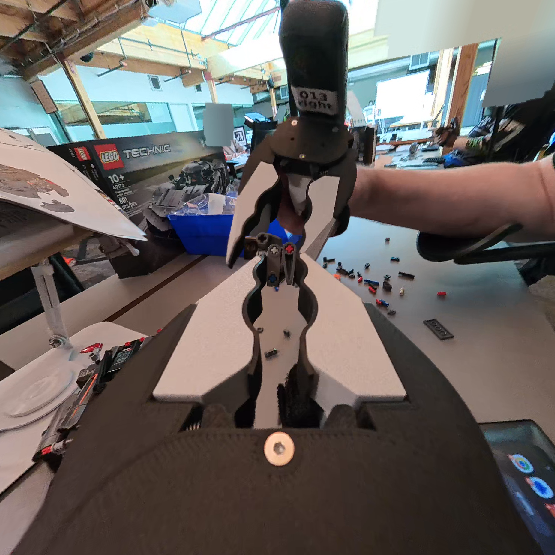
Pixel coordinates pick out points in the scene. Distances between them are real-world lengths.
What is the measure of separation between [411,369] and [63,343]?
0.434 metres

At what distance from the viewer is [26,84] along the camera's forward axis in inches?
200.32

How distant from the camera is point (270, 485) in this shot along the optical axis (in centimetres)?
4.4

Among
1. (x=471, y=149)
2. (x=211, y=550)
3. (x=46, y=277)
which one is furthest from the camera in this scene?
(x=471, y=149)

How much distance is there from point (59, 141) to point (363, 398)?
280.65 inches

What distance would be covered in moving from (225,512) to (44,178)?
1.449 ft

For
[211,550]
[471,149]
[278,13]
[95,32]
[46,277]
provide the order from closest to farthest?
[211,550]
[46,277]
[471,149]
[95,32]
[278,13]

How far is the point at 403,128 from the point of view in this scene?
4.953 metres

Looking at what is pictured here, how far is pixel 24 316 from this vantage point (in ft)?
2.934

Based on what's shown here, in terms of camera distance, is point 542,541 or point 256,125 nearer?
point 542,541

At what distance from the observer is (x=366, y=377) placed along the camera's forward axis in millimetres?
66

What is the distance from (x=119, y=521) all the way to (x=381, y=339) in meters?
0.074

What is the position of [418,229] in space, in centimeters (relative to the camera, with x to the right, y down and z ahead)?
(20.0, -6.6, 33.8)

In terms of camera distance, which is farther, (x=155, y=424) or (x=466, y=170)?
(x=466, y=170)

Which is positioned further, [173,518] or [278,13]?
[278,13]

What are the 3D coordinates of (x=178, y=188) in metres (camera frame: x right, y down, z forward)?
(-0.237, -0.215, 0.592)

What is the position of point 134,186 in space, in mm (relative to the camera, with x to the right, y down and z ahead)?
(-285, -181, 492)

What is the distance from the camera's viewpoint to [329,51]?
0.161 meters

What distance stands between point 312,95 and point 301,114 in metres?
0.030

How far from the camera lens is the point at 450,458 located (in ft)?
0.163

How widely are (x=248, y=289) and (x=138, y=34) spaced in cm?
745.7

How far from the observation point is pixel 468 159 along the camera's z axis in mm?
1536

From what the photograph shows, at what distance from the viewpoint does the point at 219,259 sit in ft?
1.843
